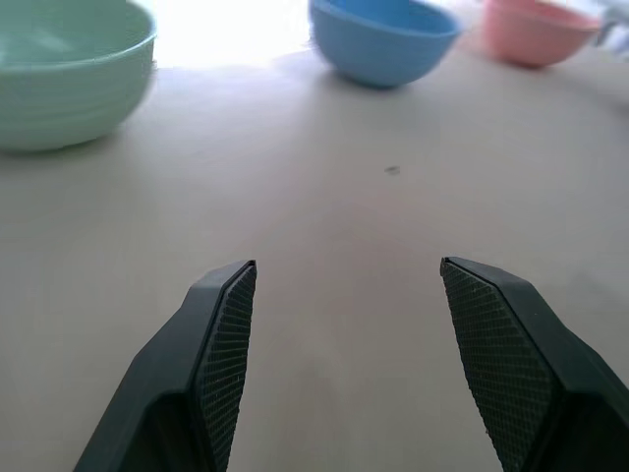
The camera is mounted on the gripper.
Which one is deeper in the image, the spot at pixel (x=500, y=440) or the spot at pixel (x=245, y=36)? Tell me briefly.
The spot at pixel (x=245, y=36) sits farther back.

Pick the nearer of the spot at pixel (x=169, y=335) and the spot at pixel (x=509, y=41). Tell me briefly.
That would be the spot at pixel (x=169, y=335).

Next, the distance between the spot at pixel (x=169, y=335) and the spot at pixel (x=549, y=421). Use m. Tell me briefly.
Roughly 0.064m.

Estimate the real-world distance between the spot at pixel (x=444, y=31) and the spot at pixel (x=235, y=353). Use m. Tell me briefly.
About 0.350m.

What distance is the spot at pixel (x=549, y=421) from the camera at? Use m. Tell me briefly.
I'd say 0.060m.

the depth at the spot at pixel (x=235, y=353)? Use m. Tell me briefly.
It's 0.080m away.

